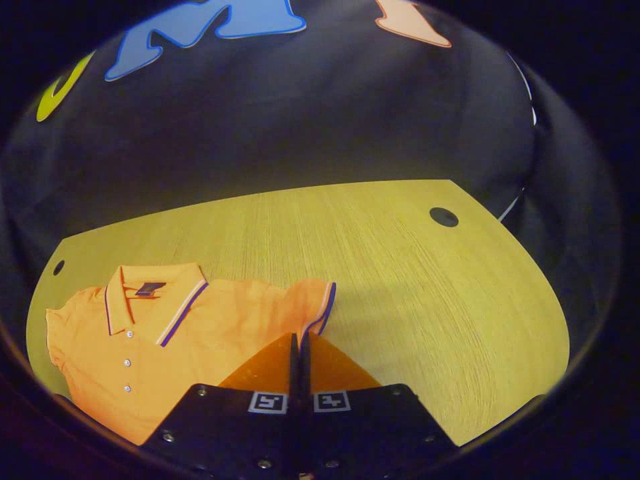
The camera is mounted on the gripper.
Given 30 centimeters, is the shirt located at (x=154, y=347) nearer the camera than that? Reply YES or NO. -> YES
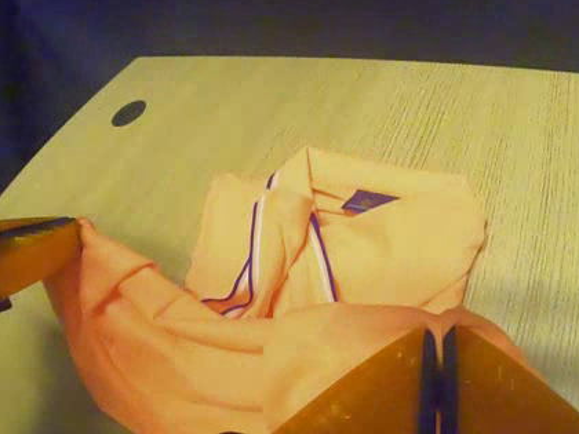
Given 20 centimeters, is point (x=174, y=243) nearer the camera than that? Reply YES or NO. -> NO
